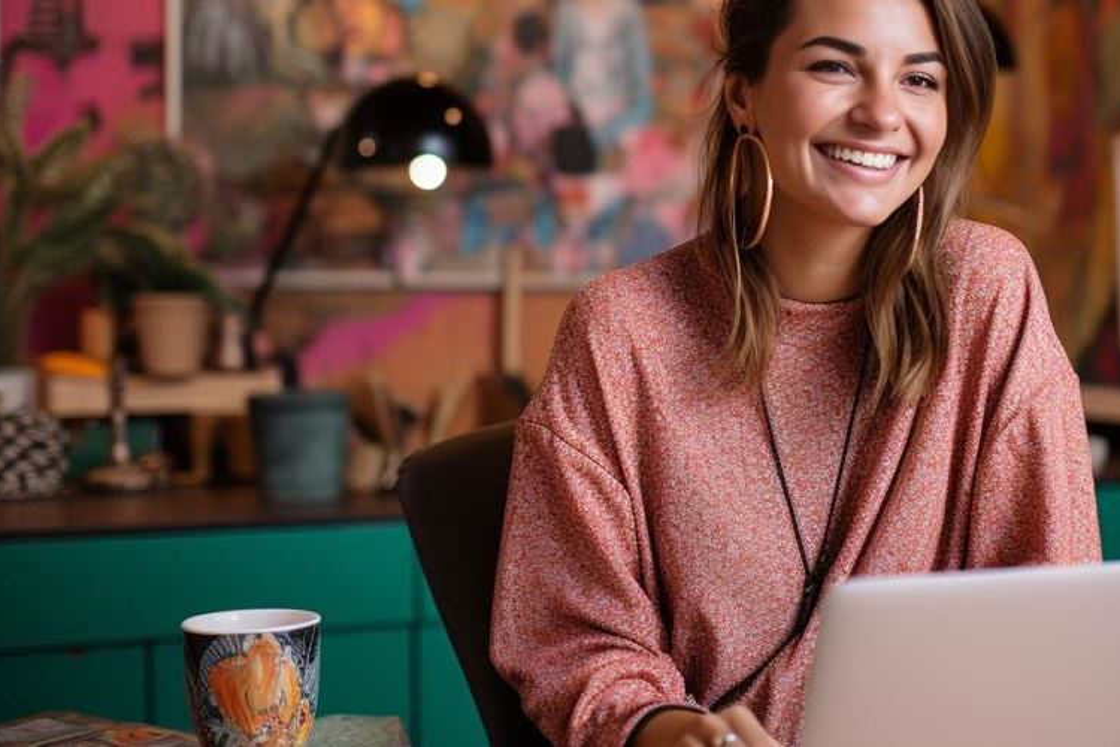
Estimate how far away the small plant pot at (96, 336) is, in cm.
280.7
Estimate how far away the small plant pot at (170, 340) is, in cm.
277.3
